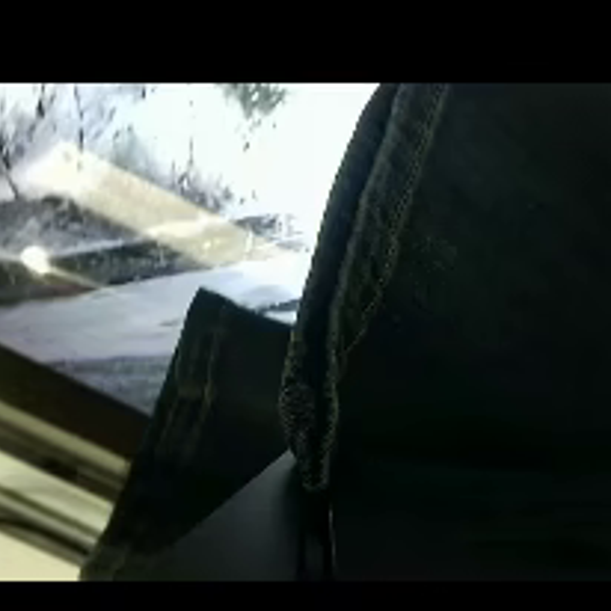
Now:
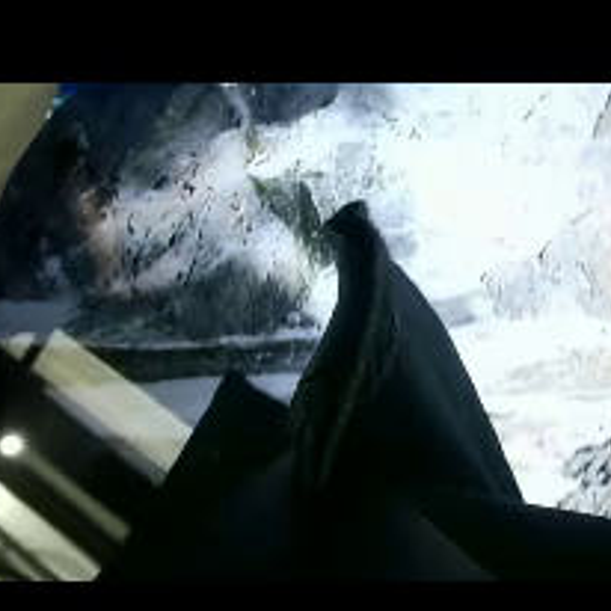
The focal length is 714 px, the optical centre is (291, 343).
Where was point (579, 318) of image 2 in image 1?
out of view
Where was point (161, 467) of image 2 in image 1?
[137, 406]
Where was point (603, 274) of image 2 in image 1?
out of view
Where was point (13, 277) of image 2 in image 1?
out of view
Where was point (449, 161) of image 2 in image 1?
out of view
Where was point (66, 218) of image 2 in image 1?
out of view
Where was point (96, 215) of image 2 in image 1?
out of view
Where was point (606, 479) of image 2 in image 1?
out of view
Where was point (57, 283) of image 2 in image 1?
out of view
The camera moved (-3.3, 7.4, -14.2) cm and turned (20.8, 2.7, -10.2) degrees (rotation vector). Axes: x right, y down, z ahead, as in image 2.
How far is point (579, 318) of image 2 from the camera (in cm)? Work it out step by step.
Match in image 1: out of view, so can't triangulate
Depth ≈ 46.7 cm
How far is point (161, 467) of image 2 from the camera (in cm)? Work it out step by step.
Match in image 1: (137, 406)
Lens distortion: small
Corrected for the turn = (137, 406) rotated by (-20.8, -2.7, 10.2) degrees = (49, 653)
Disparity in y = 653 - 467 = 186 px
Pixels from centre = 653 - 343 = 310 px
Depth = (focal length * move down - pixels from centre * move ahead) / disparity = (714 * 7.4 - 310 * (-14.2)) / 186 = (5283.6 - (-4402)) / 186 = 9685.6 / 186 = 52.1 cm
